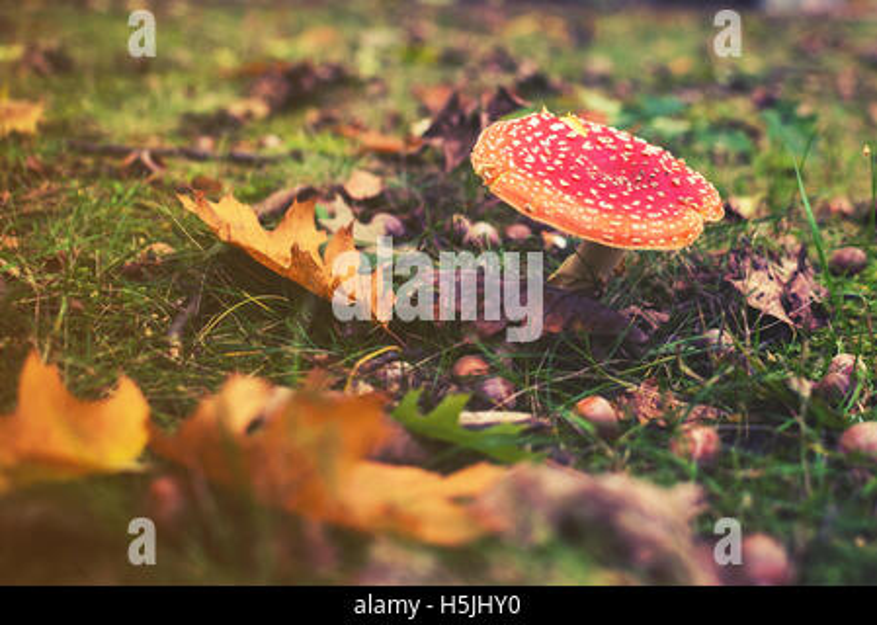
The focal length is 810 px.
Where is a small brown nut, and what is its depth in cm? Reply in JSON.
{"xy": [764, 561], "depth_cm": 24.3}
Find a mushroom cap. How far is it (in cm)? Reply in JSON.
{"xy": [594, 182], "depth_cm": 33.4}
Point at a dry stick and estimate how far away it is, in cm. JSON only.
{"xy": [180, 153], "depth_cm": 49.7}
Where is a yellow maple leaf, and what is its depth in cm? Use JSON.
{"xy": [323, 459], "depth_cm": 21.5}
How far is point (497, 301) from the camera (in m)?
0.328
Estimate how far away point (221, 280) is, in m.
0.346
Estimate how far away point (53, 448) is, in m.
0.222
